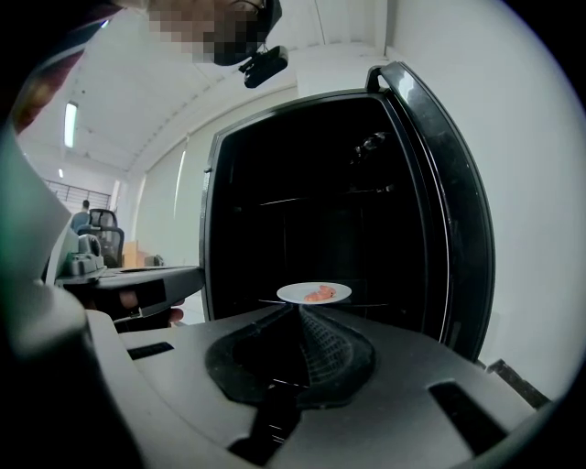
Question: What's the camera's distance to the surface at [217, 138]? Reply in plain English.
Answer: The range from the camera to the surface at [217, 138] is 25.9 centimeters.

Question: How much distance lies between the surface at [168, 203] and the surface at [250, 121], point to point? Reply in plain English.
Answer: The distance of the surface at [168, 203] from the surface at [250, 121] is about 224.7 centimeters.

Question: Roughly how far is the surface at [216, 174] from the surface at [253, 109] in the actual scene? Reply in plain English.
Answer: The 3D distance between the surface at [216, 174] and the surface at [253, 109] comes to 171.2 centimeters.

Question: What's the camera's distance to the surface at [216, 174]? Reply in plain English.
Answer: The estimated depth of the surface at [216, 174] from the camera is 24.1 centimeters.

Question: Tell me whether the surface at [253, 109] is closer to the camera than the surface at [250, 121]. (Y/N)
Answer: N

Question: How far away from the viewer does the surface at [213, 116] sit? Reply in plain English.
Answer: The distance between the lens and the surface at [213, 116] is 141.0 centimeters.

